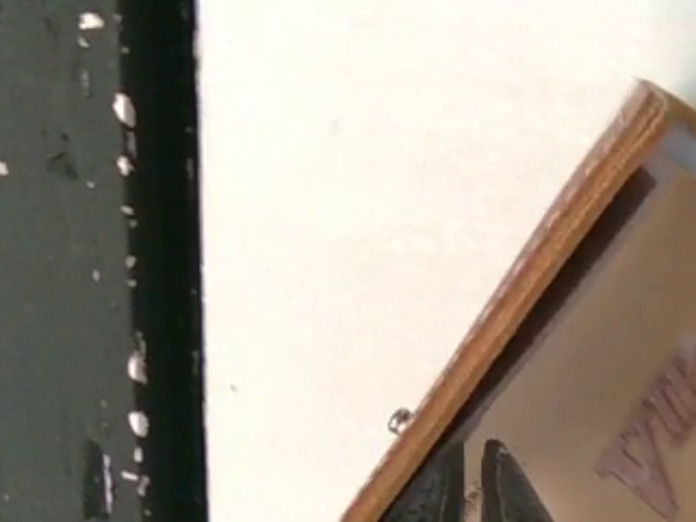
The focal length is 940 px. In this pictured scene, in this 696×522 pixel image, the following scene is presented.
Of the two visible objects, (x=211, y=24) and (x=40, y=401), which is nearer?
(x=211, y=24)

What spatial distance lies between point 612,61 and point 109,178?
0.340 feet

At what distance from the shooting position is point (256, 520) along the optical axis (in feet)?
0.679

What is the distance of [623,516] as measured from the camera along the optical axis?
151 mm

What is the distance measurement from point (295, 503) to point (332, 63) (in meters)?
0.092

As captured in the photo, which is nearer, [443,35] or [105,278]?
[443,35]

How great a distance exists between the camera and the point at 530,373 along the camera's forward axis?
15.4 centimetres

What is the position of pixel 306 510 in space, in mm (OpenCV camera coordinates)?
(-9, 54, 202)

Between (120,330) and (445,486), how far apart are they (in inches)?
4.23

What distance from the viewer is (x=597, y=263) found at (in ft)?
0.484

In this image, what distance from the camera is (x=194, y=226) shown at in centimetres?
20.1

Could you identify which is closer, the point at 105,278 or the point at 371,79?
the point at 371,79

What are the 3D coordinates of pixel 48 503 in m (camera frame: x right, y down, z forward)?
(-0.069, 0.057, 0.223)

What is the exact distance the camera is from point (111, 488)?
21.6 cm

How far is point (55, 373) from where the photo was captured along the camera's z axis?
8.48 inches

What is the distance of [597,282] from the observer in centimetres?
14.8

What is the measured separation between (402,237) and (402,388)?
31 mm

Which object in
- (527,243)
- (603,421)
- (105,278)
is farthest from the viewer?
(105,278)

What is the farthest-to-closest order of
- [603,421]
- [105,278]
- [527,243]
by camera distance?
[105,278] > [527,243] > [603,421]

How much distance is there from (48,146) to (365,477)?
95 millimetres

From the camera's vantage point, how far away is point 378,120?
18.2 centimetres

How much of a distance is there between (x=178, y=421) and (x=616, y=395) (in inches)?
4.02

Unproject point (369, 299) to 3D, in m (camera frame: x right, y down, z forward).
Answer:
(0.005, 0.008, 0.189)
